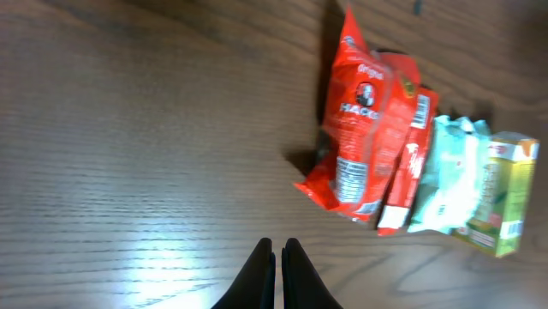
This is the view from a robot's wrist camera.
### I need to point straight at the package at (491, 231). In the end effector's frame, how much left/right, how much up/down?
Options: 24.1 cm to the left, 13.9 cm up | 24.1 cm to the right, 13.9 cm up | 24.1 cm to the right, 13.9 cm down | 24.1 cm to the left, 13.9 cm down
24.1 cm to the right, 13.9 cm down

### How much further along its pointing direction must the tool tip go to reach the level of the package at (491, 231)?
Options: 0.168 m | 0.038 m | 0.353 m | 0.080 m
0.168 m

